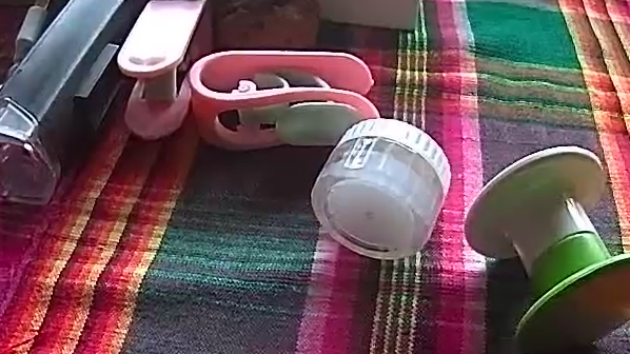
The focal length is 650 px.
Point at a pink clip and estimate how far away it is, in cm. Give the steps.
Position in the image: (250, 83)
Edge pixels: (190, 104), (369, 89)
Apparent span = sqrt((369 - 190)^2 + (104 - 89)^2) = 180 px
Real span ≈ 4.9 cm
Distance from the camera = focal length * real span / apparent span = 650 * 4.9 / 180 = 17.7 cm
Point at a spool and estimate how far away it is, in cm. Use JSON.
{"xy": [531, 212], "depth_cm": 12.4}
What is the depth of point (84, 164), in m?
0.17
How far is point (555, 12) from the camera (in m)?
0.21
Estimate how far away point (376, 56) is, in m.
0.20
